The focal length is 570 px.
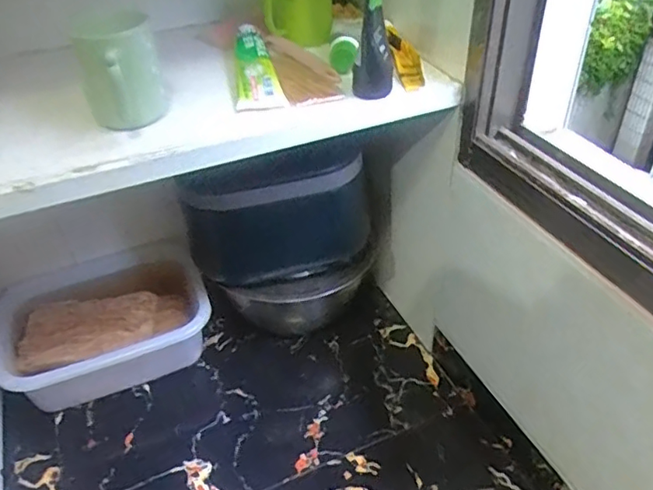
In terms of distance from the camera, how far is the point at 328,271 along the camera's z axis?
33.46 inches

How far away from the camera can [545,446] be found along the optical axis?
68.2cm

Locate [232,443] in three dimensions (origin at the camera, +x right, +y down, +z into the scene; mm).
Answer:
(-131, 278, 806)

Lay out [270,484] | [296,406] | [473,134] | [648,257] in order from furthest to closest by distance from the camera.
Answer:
[296,406]
[270,484]
[473,134]
[648,257]

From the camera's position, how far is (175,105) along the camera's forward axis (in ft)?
1.809

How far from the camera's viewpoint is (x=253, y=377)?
2.892 feet

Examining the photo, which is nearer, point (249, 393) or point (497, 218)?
point (497, 218)

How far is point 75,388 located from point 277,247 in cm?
33.7

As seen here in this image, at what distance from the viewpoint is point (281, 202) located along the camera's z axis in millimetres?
730

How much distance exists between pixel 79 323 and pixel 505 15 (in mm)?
686

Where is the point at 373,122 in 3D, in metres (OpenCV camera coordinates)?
(0.049, -0.128, 0.599)

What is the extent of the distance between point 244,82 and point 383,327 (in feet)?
1.650

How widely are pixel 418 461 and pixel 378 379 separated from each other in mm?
138

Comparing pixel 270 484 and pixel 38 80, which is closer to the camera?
pixel 38 80

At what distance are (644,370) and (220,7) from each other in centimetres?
58.5

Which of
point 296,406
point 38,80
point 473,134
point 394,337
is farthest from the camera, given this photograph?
point 394,337

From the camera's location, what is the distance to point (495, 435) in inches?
31.31

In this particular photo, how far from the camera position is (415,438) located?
81.0cm

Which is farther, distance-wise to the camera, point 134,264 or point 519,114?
point 134,264

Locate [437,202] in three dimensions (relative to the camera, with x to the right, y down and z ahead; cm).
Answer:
(14.3, -5.5, 73.9)

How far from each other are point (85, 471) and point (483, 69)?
70.8 centimetres

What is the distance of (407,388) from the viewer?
0.865 meters

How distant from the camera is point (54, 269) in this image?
0.837 meters
